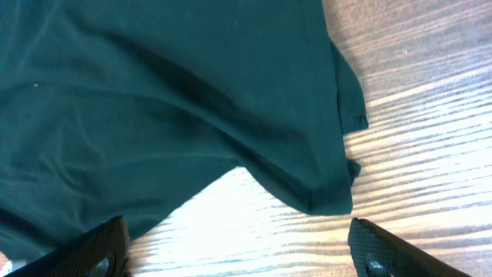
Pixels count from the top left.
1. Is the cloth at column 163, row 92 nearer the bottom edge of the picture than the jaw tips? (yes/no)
No.
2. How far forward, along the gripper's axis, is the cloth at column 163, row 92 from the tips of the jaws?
Something like 15.1cm.
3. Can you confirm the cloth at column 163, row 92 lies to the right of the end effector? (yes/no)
No.
